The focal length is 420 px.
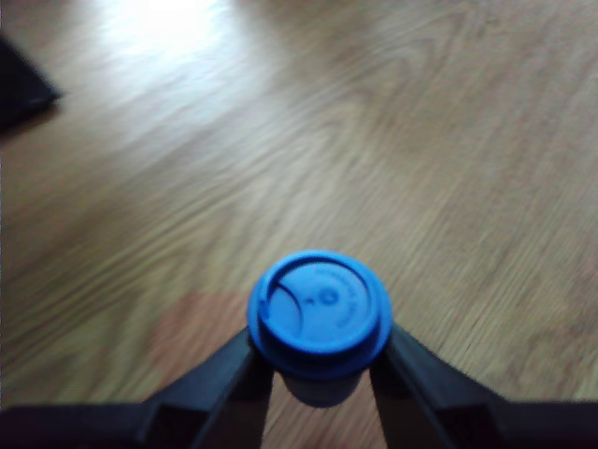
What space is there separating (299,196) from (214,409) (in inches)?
5.35

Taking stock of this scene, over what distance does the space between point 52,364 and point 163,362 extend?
0.140 feet

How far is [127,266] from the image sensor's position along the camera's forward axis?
0.610ft

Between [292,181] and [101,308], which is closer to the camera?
[101,308]

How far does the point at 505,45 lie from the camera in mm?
267

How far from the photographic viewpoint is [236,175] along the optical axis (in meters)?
0.213

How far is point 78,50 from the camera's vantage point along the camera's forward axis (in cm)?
27.1

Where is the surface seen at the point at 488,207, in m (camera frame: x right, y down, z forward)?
(0.089, -0.008, 0.199)

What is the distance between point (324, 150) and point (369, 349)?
146mm

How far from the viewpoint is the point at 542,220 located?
0.195 meters

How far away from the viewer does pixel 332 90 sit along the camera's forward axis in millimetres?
247

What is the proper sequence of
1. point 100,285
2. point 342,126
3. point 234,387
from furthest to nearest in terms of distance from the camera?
point 342,126, point 100,285, point 234,387

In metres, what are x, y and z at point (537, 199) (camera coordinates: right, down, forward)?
(0.113, -0.012, 0.201)

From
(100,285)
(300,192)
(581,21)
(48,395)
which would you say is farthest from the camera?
(581,21)

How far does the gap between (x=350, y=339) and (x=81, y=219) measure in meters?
0.161

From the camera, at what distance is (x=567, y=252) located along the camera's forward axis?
0.608 feet

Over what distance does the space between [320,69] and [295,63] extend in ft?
0.053

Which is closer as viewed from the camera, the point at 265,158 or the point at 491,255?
the point at 491,255

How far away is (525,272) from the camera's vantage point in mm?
180

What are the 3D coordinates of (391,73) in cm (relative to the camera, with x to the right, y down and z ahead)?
(5.6, -9.0, 25.4)

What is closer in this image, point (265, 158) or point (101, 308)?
point (101, 308)

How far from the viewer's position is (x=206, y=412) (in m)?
0.075

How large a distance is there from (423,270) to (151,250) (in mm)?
120
